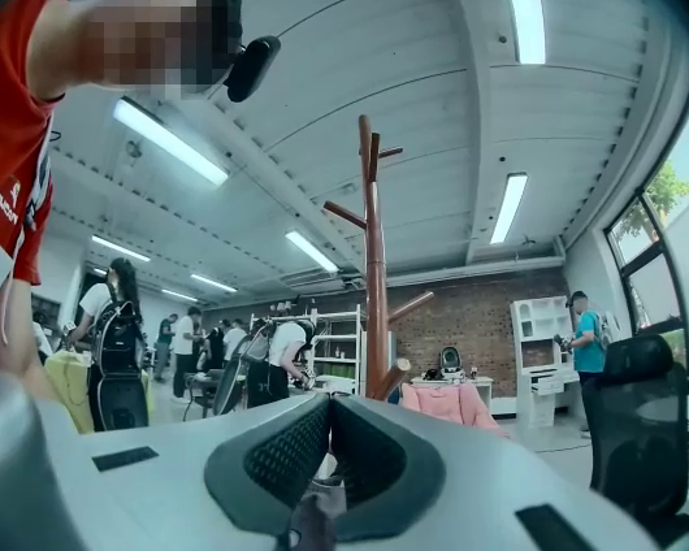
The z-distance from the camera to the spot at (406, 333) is 347 centimeters.
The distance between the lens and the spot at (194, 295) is 455 centimeters.
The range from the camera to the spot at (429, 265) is 375 centimeters.
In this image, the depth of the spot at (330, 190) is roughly 216 centimeters.
